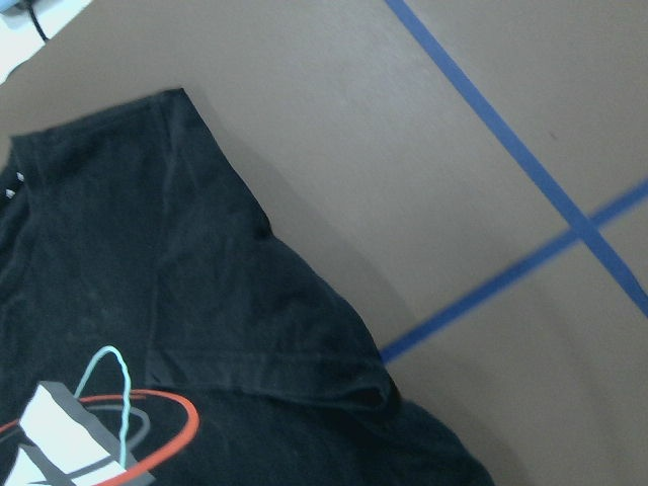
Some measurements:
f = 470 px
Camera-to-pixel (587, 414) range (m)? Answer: 0.262
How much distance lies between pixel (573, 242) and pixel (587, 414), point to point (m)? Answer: 0.098
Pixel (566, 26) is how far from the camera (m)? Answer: 0.297
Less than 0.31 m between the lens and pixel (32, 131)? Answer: no
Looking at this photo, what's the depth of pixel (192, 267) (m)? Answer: 0.334
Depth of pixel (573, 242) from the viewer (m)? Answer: 0.277
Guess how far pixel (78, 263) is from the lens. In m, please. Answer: 0.375
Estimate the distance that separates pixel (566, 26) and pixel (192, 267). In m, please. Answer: 0.295
